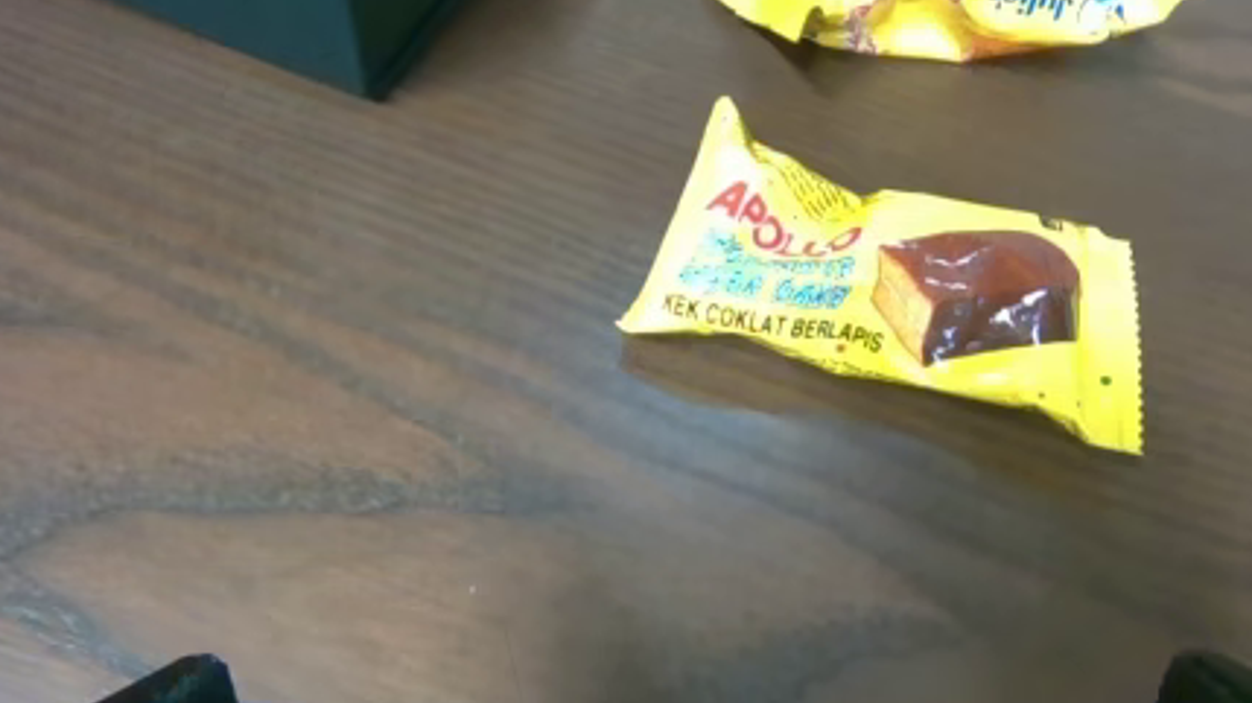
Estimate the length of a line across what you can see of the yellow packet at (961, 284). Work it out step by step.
Real size ≈ 10.2 cm
Edges: (675, 216), (1135, 326)
Apparent size = √((1135 − 675)² + (326 − 216)²) = 473 px
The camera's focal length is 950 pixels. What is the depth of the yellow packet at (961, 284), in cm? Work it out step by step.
Distance = focal length × real size ÷ apparent size = 950 × 10.2 ÷ 473 = 20.5 cm
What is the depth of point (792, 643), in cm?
18.2
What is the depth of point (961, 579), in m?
0.193
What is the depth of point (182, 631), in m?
0.167
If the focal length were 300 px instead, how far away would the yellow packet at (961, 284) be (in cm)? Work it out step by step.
Distance = focal length × real size ÷ apparent size = 300 × 10.2 ÷ 473 = 6.5 cm
